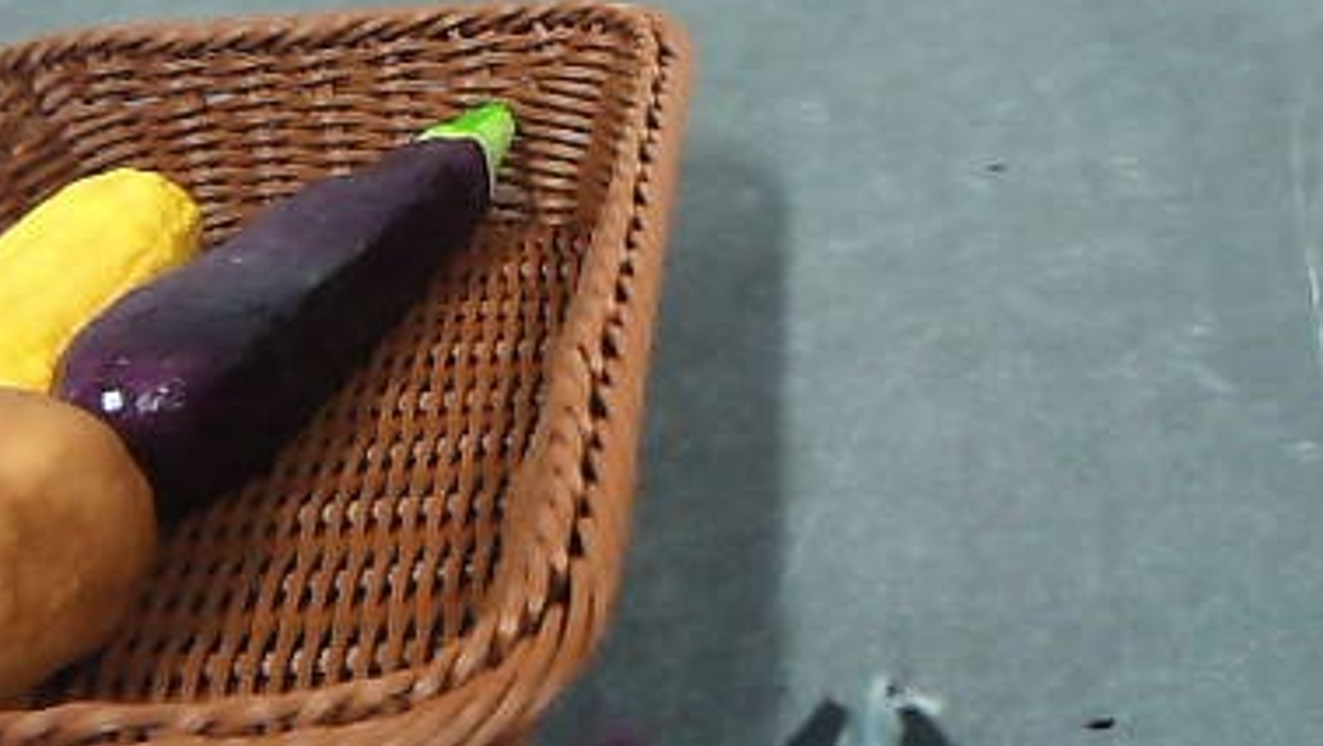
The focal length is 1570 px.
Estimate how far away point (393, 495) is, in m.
0.340
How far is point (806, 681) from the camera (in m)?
0.307
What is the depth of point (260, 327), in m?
0.330
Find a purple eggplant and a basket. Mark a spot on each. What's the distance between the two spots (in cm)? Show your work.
Purple eggplant: at (208, 362), depth ≈ 31.4 cm
Basket: at (292, 740), depth ≈ 20.9 cm
Gap in the image plane ≈ 7.8 cm
Depth gap = 31.4 - 20.9 = 10.5 cm
Total distance = √(gap in the image plane² + depth gap²) = √(7.8² + 10.5²) = 13.1 cm
